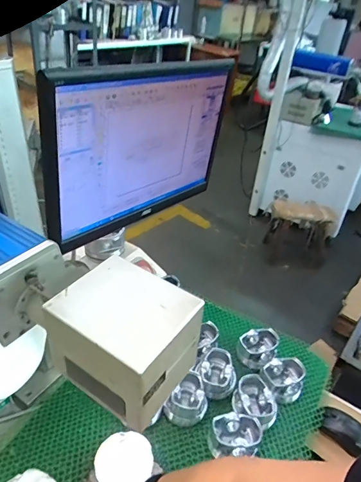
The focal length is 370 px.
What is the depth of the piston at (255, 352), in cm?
78.4
